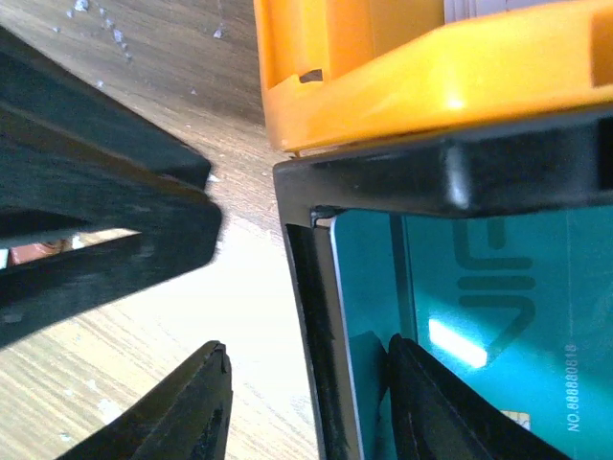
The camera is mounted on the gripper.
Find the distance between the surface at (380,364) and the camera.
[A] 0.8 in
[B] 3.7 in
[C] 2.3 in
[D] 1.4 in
B
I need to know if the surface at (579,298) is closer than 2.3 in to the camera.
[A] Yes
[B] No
B
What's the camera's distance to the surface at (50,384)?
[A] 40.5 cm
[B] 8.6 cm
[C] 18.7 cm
C
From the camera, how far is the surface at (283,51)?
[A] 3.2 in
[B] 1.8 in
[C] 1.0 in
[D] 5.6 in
A
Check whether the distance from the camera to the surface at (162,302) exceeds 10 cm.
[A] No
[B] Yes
B
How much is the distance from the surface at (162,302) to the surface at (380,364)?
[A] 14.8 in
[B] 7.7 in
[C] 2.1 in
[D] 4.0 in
D
